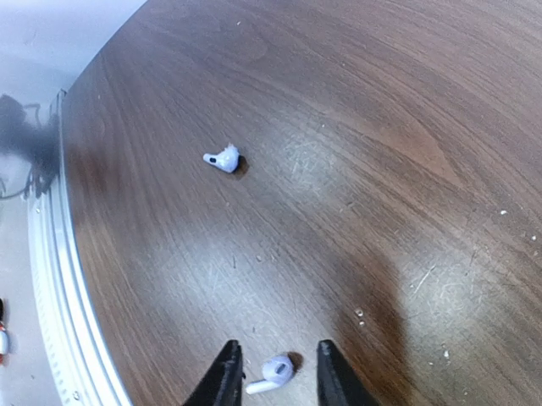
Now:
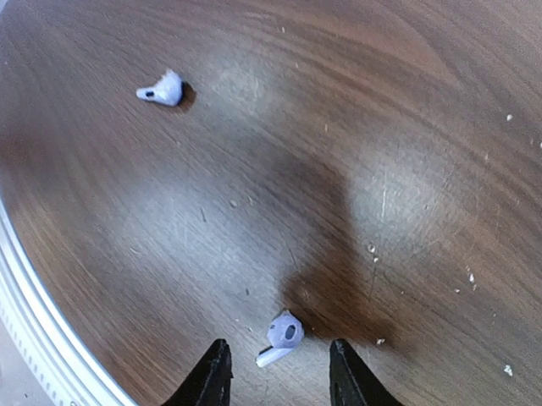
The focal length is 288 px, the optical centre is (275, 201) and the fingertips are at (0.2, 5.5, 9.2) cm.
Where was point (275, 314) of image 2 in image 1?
[271, 353]
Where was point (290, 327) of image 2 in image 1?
[282, 365]
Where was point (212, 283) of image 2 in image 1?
[228, 317]
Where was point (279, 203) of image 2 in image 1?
[294, 264]
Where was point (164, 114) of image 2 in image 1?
[221, 178]
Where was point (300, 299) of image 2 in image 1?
[294, 344]
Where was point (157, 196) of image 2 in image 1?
[202, 240]
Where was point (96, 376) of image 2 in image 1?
[107, 375]
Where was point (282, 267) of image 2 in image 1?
[285, 315]
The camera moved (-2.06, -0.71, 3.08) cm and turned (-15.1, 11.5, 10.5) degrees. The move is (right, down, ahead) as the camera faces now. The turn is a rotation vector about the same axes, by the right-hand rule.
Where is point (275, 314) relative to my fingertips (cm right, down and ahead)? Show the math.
In image 1: (271, 353)
Lens distortion: too large to triangulate
Estimated depth ≈ 12.6 cm
Right of the camera ≈ 0.0 cm
Down from the camera ≈ 5.2 cm
From the fingertips = (right, down, depth) - fingertips = (0.0, 5.2, 12.6) - (0.2, 5.5, 9.2) = (-0.2, -0.3, 3.4) cm
Between the fingers? no
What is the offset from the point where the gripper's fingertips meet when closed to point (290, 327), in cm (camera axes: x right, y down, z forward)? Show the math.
In image 1: (282, 365)
Lens distortion: too large to triangulate
Estimated depth ≈ 11.6 cm
Right of the camera ≈ 0.6 cm
Down from the camera ≈ 5.5 cm
From the fingertips = (right, down, depth) - fingertips = (0.6, 5.5, 11.6) - (0.2, 5.5, 9.2) = (0.4, 0.0, 2.4) cm
Between the fingers? no
